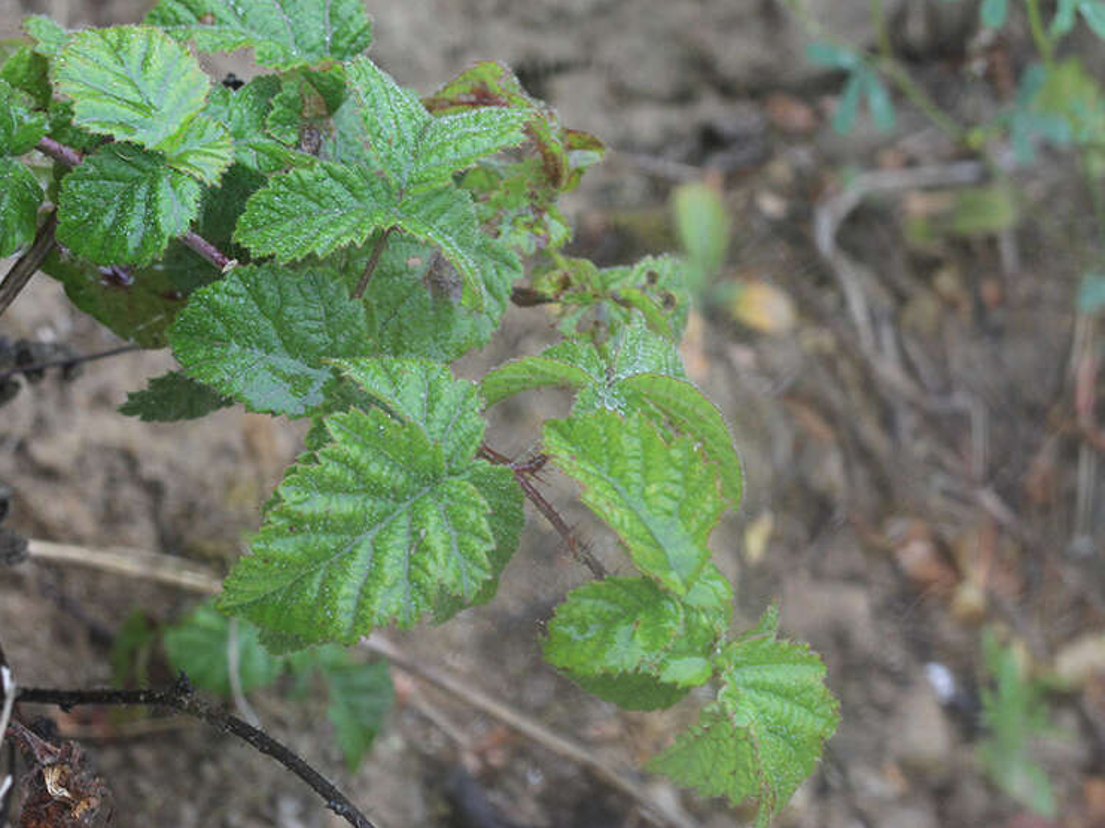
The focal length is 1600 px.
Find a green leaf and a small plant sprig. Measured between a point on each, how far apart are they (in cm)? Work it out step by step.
Green leaf: pixel (373, 520), depth ≈ 28.2 cm
Small plant sprig: pixel (309, 316), depth ≈ 30.3 cm
Offset across the image ≈ 3.9 cm
Depth offset = 30.3 - 28.2 = 2.1 cm
Straight-line distance = √(offset across the image² + depth offset²) = √(3.9² + 2.1²) = 4.4 cm
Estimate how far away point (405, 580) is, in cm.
27.7
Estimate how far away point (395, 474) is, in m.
0.284
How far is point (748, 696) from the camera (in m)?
0.283
